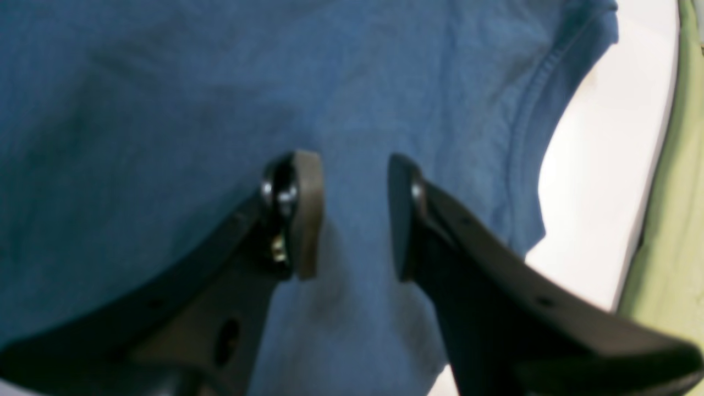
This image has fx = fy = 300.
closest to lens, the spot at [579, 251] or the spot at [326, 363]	The spot at [326, 363]
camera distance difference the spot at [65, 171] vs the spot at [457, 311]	4 cm
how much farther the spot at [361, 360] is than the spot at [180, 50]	2 cm
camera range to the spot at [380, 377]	15 cm
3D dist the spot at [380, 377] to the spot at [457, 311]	10 cm
